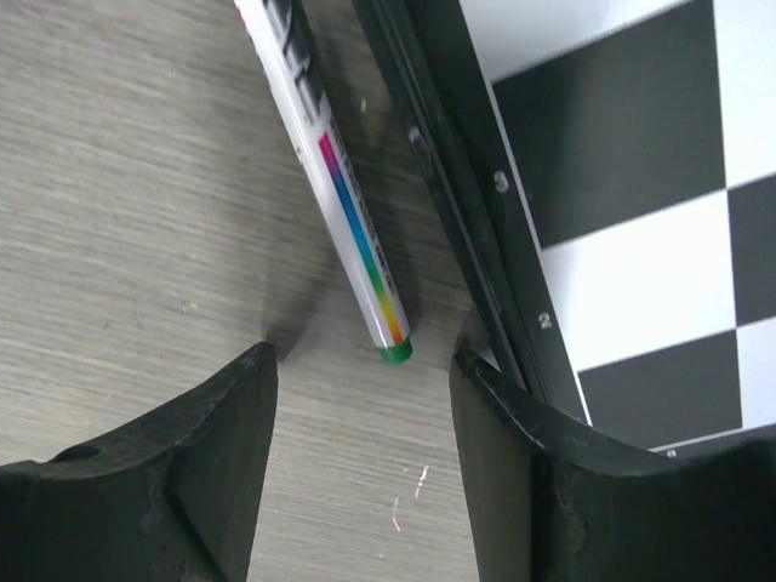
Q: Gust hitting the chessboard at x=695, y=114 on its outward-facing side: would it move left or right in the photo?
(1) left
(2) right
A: (1) left
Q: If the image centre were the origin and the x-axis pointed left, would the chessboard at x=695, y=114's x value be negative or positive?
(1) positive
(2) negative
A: (2) negative
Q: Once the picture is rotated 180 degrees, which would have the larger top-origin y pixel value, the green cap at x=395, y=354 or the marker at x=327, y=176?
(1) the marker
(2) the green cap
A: (1) the marker
